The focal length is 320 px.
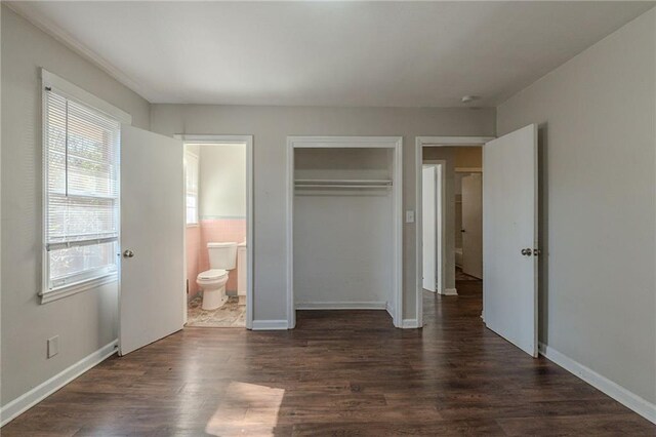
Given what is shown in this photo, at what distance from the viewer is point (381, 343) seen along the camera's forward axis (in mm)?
2928

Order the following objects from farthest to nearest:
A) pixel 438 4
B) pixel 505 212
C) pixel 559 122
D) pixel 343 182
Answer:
pixel 343 182, pixel 505 212, pixel 559 122, pixel 438 4

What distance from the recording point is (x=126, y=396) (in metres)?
2.06

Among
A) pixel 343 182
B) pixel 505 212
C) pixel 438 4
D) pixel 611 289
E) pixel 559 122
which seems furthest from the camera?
pixel 343 182

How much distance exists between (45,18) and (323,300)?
352cm

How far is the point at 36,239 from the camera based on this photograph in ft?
6.51

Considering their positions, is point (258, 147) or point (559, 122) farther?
point (258, 147)

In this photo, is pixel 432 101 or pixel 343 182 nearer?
pixel 432 101

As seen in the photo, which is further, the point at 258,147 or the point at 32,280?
the point at 258,147

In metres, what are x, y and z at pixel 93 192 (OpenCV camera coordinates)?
(-1.85, -0.21, 2.50)

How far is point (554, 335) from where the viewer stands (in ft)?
8.43

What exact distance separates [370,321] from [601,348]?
1.98 metres

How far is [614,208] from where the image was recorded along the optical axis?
6.70 ft

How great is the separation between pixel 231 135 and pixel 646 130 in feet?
10.6

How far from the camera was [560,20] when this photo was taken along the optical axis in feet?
6.20

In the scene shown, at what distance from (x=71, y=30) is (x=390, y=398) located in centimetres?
311

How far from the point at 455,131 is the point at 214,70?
2.44m

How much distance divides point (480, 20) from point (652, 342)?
211 centimetres

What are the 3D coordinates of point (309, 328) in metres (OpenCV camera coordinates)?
(-0.20, 1.15, 3.32)

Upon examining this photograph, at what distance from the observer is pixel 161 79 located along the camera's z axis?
2.70m

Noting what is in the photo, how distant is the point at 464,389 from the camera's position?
7.02 feet

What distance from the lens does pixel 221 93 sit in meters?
3.01

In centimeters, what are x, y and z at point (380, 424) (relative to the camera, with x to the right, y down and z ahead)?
(30, 115, 177)
